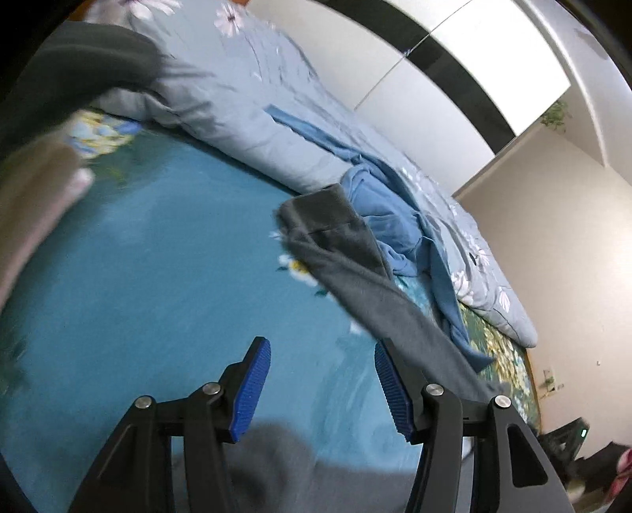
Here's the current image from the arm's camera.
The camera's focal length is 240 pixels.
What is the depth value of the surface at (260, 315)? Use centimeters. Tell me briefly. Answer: Maybe 22.8 cm.
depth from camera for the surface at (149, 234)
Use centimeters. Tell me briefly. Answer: Around 19.4 cm.
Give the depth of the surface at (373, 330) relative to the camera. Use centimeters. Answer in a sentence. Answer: It's roughly 30.0 cm from the lens.
